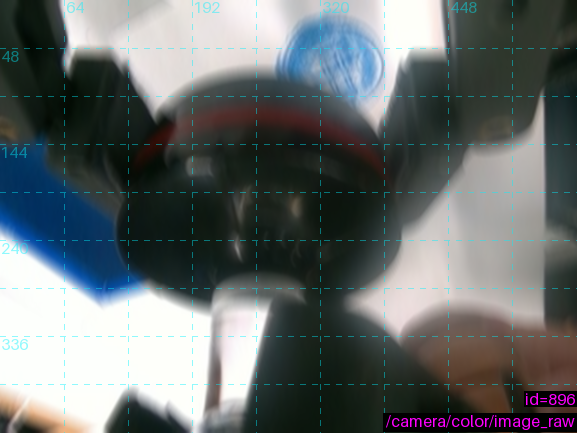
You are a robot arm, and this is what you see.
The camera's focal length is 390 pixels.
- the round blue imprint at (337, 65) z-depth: 16 cm
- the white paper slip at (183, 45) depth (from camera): 15 cm
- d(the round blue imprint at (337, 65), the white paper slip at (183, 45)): 6 cm
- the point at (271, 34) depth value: 15 cm
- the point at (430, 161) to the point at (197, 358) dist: 32 cm
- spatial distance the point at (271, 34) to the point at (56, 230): 15 cm
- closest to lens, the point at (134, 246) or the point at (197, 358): the point at (134, 246)
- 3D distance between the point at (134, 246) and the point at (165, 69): 11 cm
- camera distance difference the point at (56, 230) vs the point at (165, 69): 5 cm
